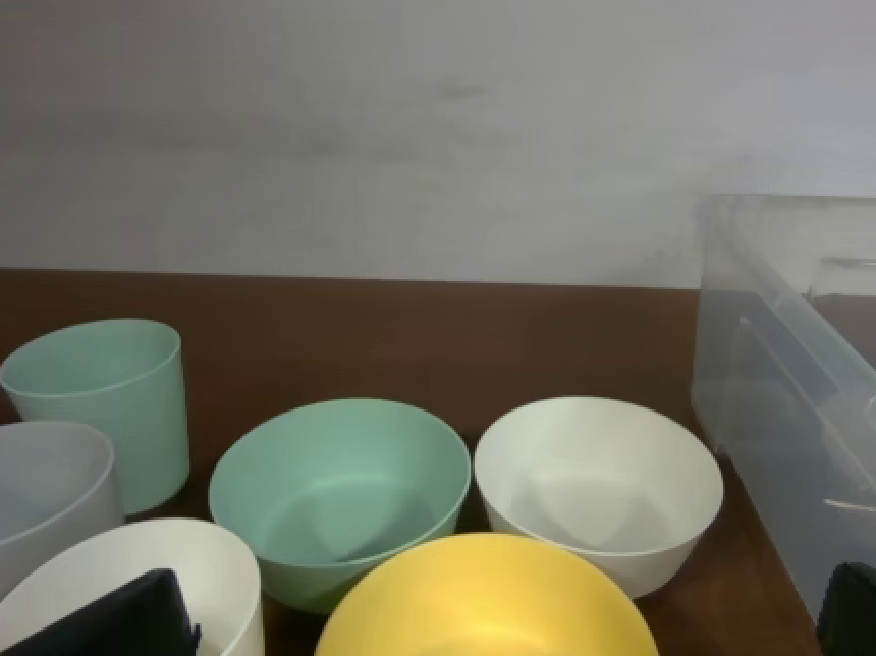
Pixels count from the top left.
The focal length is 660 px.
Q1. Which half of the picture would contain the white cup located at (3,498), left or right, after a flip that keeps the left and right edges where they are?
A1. left

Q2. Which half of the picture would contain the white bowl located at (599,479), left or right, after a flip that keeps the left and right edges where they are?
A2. right

